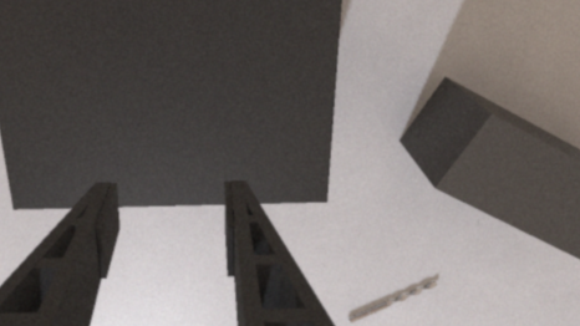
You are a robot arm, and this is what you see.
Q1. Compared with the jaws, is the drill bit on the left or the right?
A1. right

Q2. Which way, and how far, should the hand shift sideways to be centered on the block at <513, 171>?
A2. right by 0.137 m

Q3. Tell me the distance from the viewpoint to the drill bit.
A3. 0.312 m

